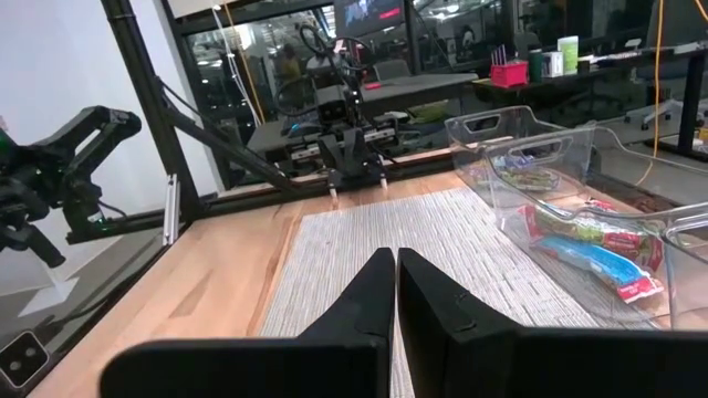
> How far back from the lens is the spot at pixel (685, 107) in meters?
About 2.60m
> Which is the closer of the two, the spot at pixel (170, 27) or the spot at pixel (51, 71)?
The spot at pixel (51, 71)
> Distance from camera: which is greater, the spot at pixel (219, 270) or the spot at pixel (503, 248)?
The spot at pixel (219, 270)
